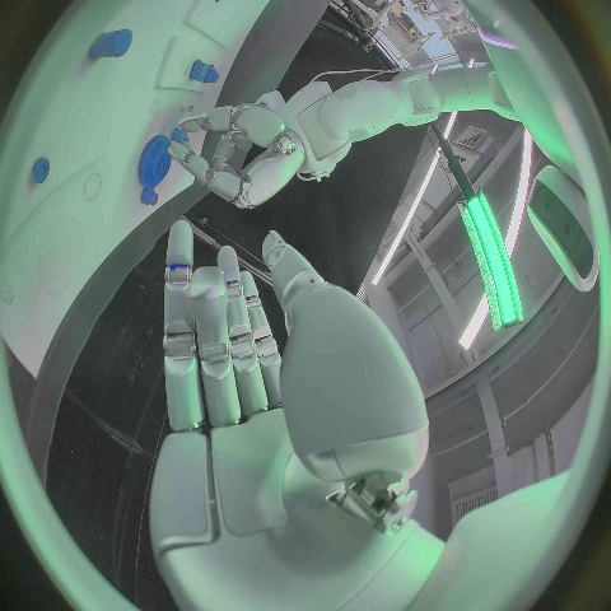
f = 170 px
How far from the camera would you say pixel <439, 239> is, in mm?
about 2206 millimeters
How far from the camera would you say pixel <161, 273> is, in mm?
about 698 millimeters
How far from the camera would you say pixel <162, 434> is, in mm?
about 473 millimeters
How far from the camera would you say pixel <438, 365> is, in mm?
about 1780 millimeters
How far from the camera would you say pixel <404, 252> is, in mm?
about 2749 millimeters
How far from the camera would you say pixel <395, 189> is, in mm?
about 900 millimeters
